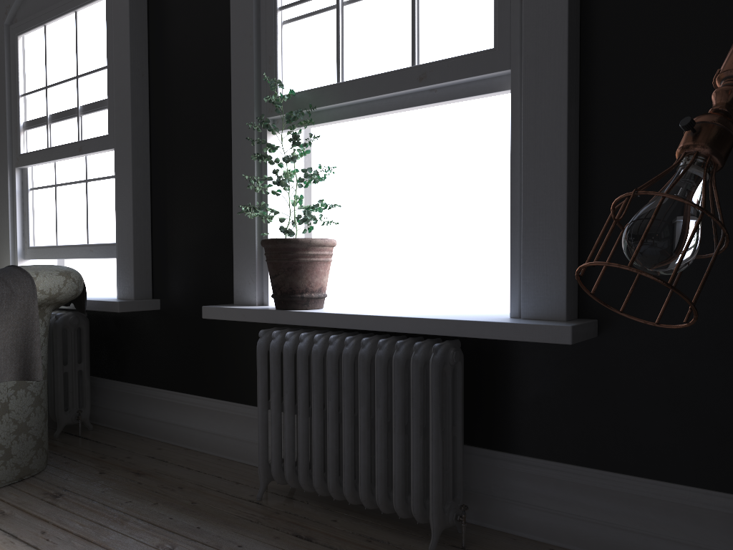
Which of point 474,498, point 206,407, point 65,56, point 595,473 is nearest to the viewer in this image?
point 595,473

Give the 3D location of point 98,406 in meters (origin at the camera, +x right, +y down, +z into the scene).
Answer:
(-1.91, 0.85, 4.52)

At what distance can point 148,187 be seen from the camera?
4108mm

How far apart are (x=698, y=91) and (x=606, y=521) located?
1620 mm

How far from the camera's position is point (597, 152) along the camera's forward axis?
2.44 meters

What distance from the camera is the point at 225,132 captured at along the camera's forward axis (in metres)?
3.69

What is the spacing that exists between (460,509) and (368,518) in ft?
1.63

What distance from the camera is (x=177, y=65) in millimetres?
3922

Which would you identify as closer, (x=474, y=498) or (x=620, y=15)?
(x=620, y=15)

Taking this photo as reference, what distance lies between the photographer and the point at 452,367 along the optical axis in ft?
8.32

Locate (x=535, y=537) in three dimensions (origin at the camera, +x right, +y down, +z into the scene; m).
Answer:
(0.69, 1.02, 2.59)

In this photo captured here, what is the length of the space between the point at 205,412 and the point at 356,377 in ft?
4.74

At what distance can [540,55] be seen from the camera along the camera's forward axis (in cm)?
242

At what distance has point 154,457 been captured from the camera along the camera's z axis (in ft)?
12.2

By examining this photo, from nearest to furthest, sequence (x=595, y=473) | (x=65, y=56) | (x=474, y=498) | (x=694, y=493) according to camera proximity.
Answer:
(x=694, y=493) → (x=595, y=473) → (x=474, y=498) → (x=65, y=56)

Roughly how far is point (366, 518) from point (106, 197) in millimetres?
2898

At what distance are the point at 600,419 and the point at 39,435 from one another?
2877mm

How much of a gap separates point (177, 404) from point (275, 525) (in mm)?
1508

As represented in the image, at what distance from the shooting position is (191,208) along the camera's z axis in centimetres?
389

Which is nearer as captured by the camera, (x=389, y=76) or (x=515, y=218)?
(x=515, y=218)

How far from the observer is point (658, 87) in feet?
7.56

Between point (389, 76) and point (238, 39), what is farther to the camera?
point (238, 39)

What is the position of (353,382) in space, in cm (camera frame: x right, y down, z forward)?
(-6, 41, 273)
